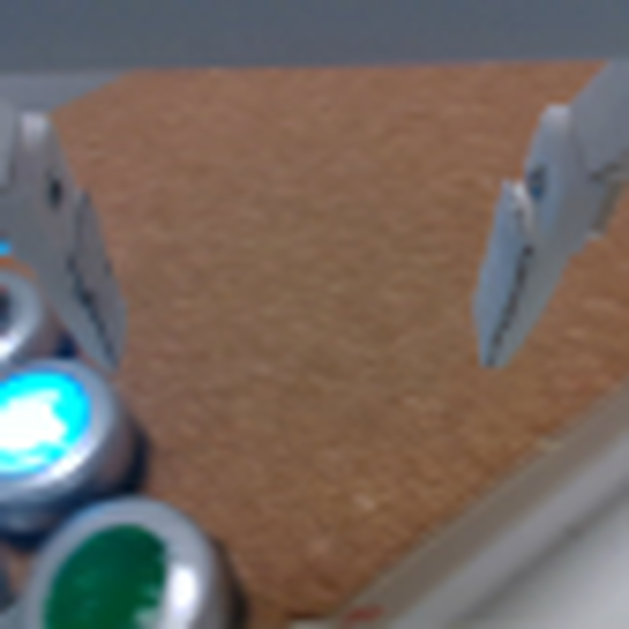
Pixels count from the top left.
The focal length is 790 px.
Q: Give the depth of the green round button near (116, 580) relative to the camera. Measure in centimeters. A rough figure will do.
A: 25 cm
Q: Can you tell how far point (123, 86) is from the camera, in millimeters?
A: 521 mm
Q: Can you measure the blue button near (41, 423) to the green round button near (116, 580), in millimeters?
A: 72 mm
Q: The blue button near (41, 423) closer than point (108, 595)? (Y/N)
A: N
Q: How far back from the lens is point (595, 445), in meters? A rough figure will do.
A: 0.28 m
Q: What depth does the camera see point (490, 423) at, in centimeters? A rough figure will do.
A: 30 cm
